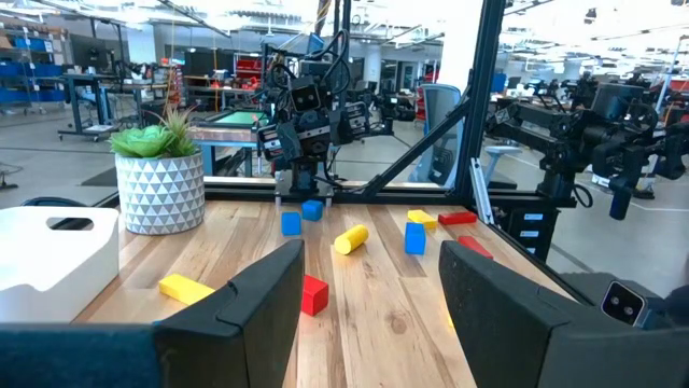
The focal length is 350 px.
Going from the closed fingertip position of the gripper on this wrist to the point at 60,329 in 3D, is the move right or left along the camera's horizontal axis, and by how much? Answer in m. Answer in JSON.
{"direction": "left", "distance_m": 0.038}

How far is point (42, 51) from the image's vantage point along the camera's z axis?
14.660 ft

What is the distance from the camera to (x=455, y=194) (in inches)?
31.65

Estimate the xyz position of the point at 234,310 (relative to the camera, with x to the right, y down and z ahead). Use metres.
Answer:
(-0.020, 0.021, 0.063)

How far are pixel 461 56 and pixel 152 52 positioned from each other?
387.1 cm

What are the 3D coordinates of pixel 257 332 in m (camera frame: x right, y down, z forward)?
(-0.016, 0.024, 0.063)

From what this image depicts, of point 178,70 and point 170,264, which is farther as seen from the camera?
point 178,70

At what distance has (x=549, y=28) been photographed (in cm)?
442.8

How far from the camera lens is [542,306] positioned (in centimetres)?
6.7

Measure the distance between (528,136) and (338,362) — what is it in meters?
0.722

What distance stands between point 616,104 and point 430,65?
4070 millimetres

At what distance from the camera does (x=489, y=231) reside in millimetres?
672

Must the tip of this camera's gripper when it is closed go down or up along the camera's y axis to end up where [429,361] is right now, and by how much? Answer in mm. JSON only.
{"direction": "down", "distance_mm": 145}

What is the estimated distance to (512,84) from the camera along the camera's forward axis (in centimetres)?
467.7

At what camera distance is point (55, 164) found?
3778 millimetres

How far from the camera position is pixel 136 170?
53.2 centimetres

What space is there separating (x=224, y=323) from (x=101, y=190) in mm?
3788

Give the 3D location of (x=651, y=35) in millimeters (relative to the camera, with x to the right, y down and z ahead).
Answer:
(3702, -1967, 4194)

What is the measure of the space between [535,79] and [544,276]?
4.944 metres

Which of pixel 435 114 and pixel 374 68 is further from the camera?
pixel 374 68

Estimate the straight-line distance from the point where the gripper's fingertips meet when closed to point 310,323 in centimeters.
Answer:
30.7

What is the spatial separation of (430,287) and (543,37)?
5.161 m

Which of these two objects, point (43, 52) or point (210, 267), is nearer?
point (210, 267)

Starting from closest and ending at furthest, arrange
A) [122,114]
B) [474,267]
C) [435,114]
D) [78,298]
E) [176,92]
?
[474,267] → [78,298] → [435,114] → [176,92] → [122,114]

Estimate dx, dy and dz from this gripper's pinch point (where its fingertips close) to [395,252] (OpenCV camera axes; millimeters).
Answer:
(69, 70, 454)

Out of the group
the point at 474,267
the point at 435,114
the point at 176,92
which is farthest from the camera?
the point at 176,92

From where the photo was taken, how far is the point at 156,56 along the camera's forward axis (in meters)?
4.513
